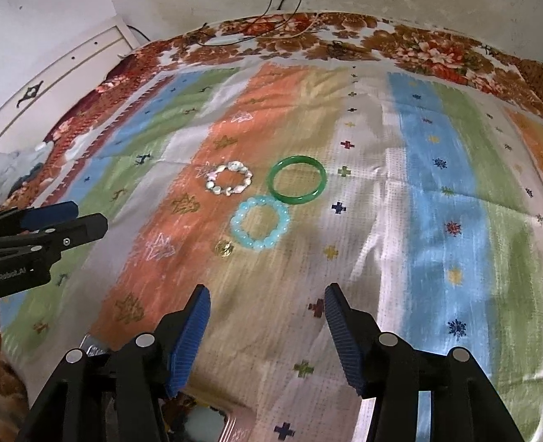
In this photo, of the spot at 344,177 and the spot at 317,249, the more distant one is the spot at 344,177.
Between the spot at 444,47 and the spot at 111,297, the greater distance from the camera belongs to the spot at 444,47.
In this image, the depth of the spot at 257,73 is roughly 54.8 cm.
The direct distance between the spot at 111,297 and the spot at 317,249 works out to 23.9 cm.
The distance between the camera and the spot at 412,189 comes out to 28.2 cm.
The camera sees the spot at 158,149 at a depth of 41.7 cm.
